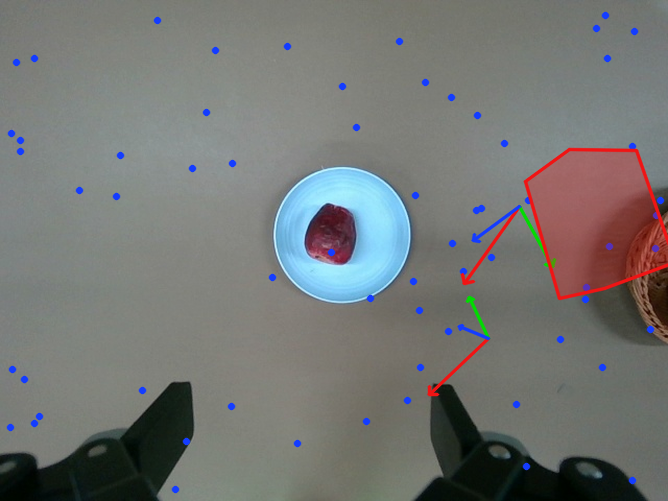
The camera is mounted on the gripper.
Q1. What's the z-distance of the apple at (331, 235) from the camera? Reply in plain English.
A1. Roughly 20.6in.

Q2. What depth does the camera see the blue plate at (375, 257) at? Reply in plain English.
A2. Looks like 23.9in.

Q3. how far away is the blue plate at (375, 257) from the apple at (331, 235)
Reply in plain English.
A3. I get 4.3in.

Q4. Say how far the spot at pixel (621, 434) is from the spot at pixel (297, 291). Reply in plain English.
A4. It comes to 22.8in.

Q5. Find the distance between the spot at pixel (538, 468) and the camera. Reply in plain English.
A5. 4.2in, roughly.

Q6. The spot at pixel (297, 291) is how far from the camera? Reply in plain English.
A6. I'd estimate 24.6in.

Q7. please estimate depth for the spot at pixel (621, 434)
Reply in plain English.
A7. The camera is 25.9in from the spot at pixel (621, 434).

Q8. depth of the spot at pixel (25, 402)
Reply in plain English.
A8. The spot at pixel (25, 402) sits about 25.4in away.

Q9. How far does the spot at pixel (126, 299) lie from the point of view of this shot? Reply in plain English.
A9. Depth: 24.5in.

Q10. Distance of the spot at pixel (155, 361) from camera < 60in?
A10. yes

